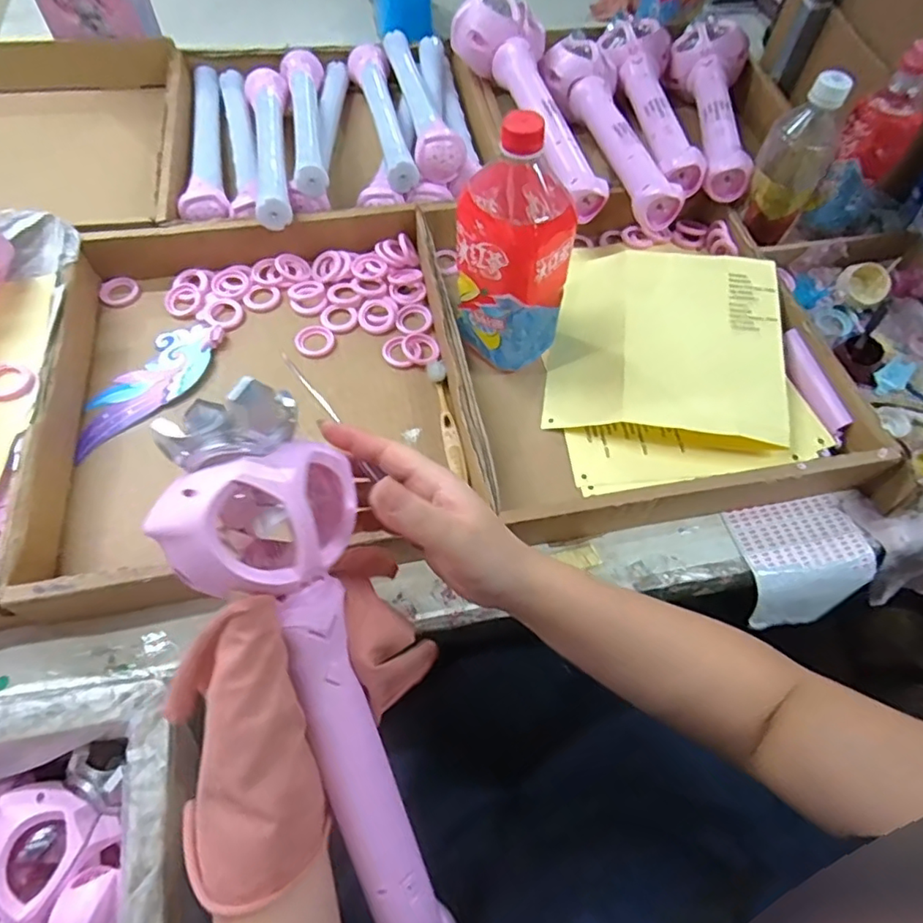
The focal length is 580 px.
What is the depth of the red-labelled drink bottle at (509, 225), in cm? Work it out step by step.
Edge pixels: (516, 109), (516, 370)
Actual size ≈ 22.2 cm
Size in pixels = 370 - 109 = 261 px
Depth = focal length × actual size / size in pixels = 580 × 22.2 / 261 = 49.3 cm
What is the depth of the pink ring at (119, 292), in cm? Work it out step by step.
Edge pixels: (98, 293), (140, 293)
Actual size ≈ 4.3 cm
Size in pixels = 140 - 98 = 42 px
Depth = focal length × actual size / size in pixels = 580 × 4.3 / 42 = 59.4 cm
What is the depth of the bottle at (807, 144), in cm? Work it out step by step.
Edge pixels: (841, 70), (765, 216)
Actual size ≈ 16.6 cm
Size in pixels = √((841 - 765)² + (216 - 70)²) = 165 px
Depth = focal length × actual size / size in pixels = 580 × 16.6 / 165 = 58.4 cm
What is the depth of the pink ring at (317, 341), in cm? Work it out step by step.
Edge pixels: (293, 340), (336, 340)
Actual size ≈ 4.2 cm
Size in pixels = 336 - 293 = 43 px
Depth = focal length × actual size / size in pixels = 580 × 4.2 / 43 = 56.7 cm
